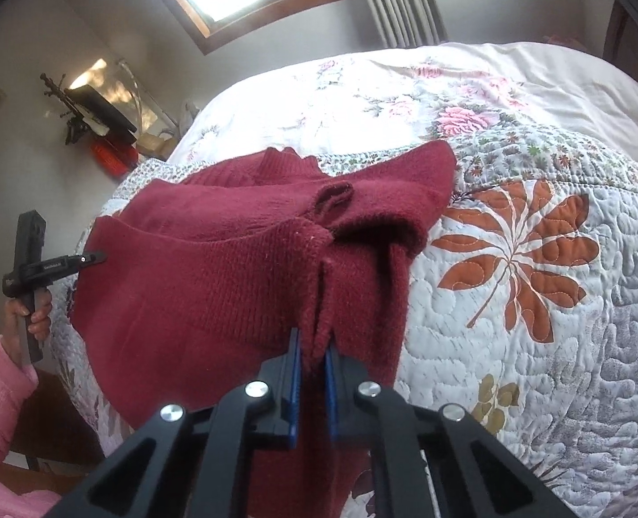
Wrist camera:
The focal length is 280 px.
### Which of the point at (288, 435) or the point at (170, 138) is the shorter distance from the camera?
the point at (288, 435)

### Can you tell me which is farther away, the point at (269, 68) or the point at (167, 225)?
the point at (269, 68)

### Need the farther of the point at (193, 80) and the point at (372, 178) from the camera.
the point at (193, 80)

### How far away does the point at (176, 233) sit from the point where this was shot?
10.7 inches

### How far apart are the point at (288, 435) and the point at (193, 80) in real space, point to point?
106.6 inches

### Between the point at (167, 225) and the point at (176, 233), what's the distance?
1.4 inches

